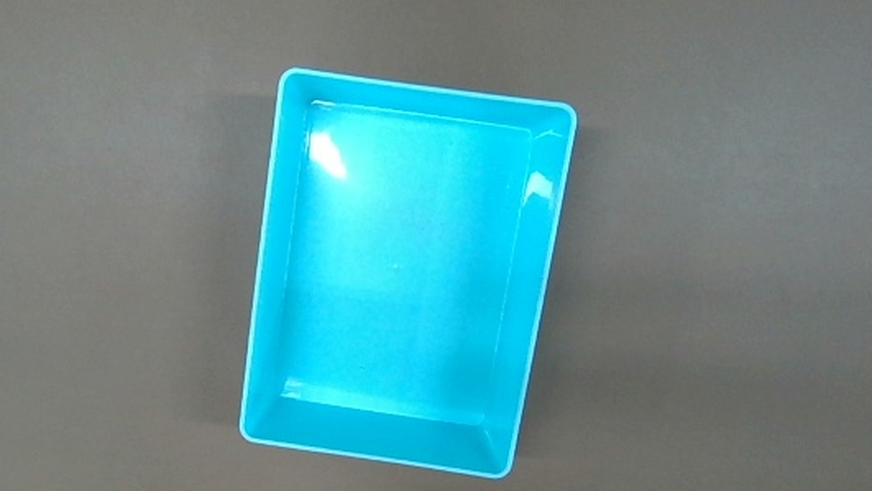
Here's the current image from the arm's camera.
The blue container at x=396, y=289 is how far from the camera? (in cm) About 63.6 cm
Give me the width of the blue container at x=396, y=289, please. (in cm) About 24.7 cm
